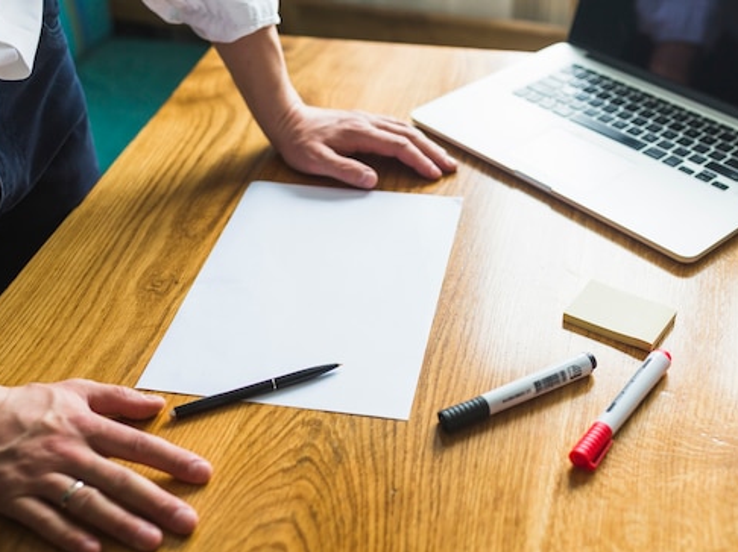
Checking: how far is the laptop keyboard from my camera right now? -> 134 centimetres.
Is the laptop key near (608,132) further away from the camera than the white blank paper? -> Yes.
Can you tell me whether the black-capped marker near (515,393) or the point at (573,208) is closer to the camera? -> The black-capped marker near (515,393).
